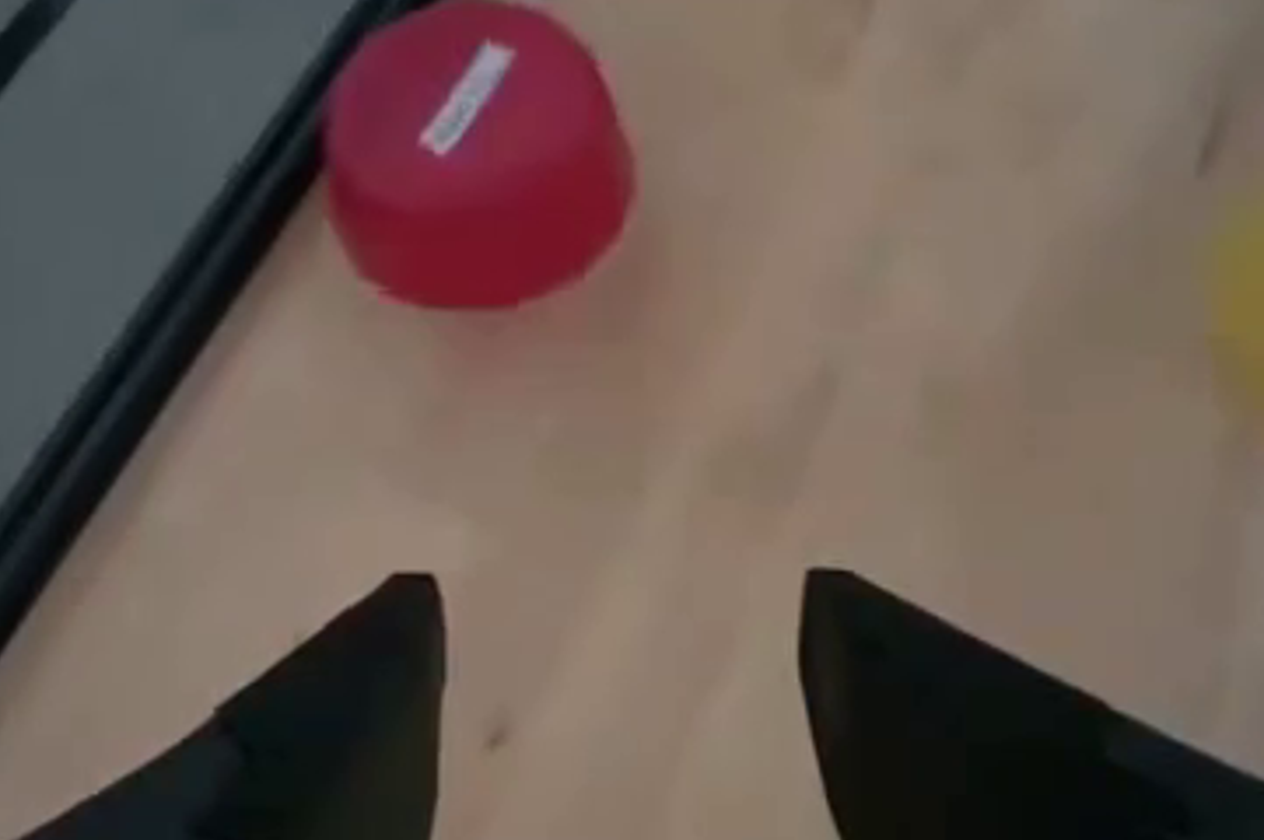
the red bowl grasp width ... 10.6 centimetres
